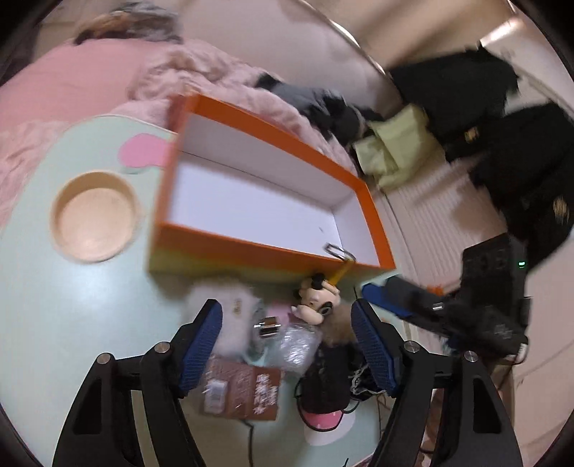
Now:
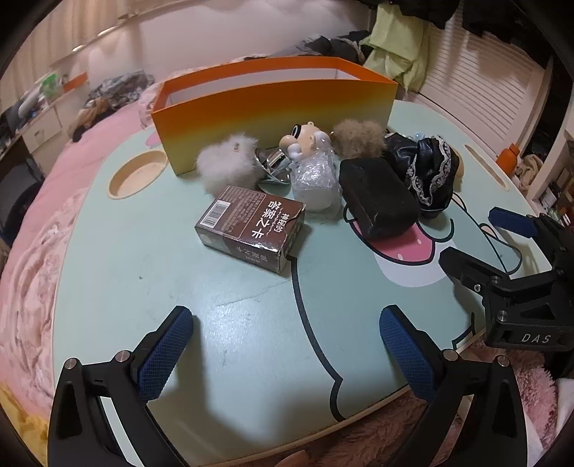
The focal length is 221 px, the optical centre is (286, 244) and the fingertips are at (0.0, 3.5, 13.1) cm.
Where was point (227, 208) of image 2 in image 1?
[225, 389]
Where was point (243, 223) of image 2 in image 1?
[244, 403]
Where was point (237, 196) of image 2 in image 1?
[230, 373]
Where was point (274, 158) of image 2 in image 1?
[269, 325]
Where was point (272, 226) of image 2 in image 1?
[266, 401]
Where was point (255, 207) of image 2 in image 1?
[247, 384]
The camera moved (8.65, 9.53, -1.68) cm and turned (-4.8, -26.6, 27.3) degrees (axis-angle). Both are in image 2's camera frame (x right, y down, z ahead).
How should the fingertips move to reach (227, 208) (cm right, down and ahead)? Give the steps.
Same point in image 1: (225, 389)
Lens distortion: large, but it mostly cancels out here
With the camera's turn undone = (225, 389) rotated by (4.8, 26.6, -27.3) degrees = (396, 358)
Parallax in x = 396 - 227 = 169 px
Pixels from centre = 396 - 286 = 110 px
Depth = (focal length * move right - pixels from centre * move ahead) / parallax = (221 * 8.65 - 110 * (-1.68)) / 169 = (1911.65 - (-184.8)) / 169 = 2096.45 / 169 = 12.4 cm
Right of the camera = (x - centre x) * depth / focal length = (227 - 286) * 12.4 / 221 = -3.3 cm
Down from the camera = (y - centre y) * depth / focal length = (208 - 244) * 12.4 / 221 = -2.0 cm
From the fingertips = (right, down, depth) - fingertips = (-3.3, -2.0, 12.4) - (0.0, 3.5, 13.1) = (-3.3, -5.5, -0.7) cm
Between the fingers? no
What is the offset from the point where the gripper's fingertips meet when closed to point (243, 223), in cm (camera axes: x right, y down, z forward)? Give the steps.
Same point in image 1: (244, 403)
Lens distortion: large, but it mostly cancels out here
With the camera's turn undone = (244, 403) rotated by (4.8, 26.6, -27.3) degrees = (423, 367)
Parallax in x = 423 - 243 = 180 px
Pixels from centre = 423 - 286 = 137 px
Depth = (focal length * move right - pixels from centre * move ahead) / parallax = (221 * 8.65 - 137 * (-1.68)) / 180 = (1911.65 - (-230.16)) / 180 = 2141.81 / 180 = 11.9 cm
Right of the camera = (x - centre x) * depth / focal length = (243 - 286) * 11.9 / 221 = -2.3 cm
Down from the camera = (y - centre y) * depth / focal length = (223 - 244) * 11.9 / 221 = -1.1 cm
From the fingertips = (right, down, depth) - fingertips = (-2.3, -1.1, 11.9) - (0.0, 3.5, 13.1) = (-2.3, -4.6, -1.2) cm
Between the fingers? no
